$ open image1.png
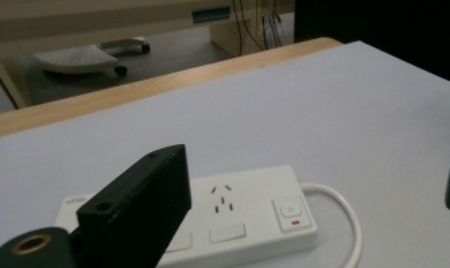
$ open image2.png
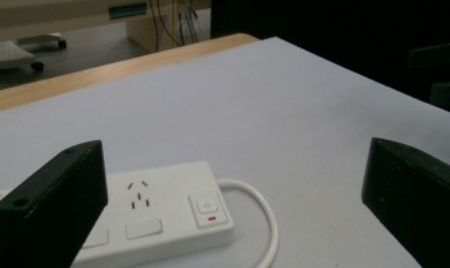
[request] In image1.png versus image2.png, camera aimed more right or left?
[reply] left
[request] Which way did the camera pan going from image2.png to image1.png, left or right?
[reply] left
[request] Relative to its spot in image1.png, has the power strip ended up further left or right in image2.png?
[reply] left
